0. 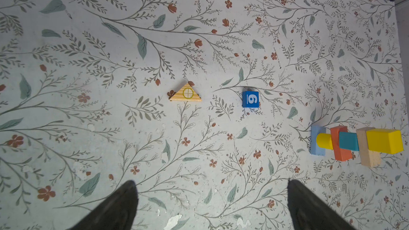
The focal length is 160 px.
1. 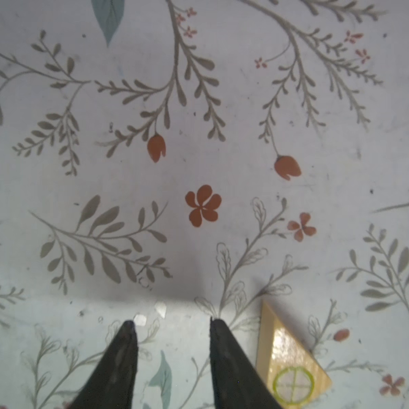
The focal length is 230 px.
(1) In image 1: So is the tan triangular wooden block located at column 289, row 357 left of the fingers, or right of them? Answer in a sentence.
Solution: It's right for the tan triangular wooden block located at column 289, row 357.
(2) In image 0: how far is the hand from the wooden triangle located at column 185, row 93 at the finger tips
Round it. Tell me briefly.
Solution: Something like 20 cm.
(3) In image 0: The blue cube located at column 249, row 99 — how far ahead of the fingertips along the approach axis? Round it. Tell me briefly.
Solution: Close to 22 cm.
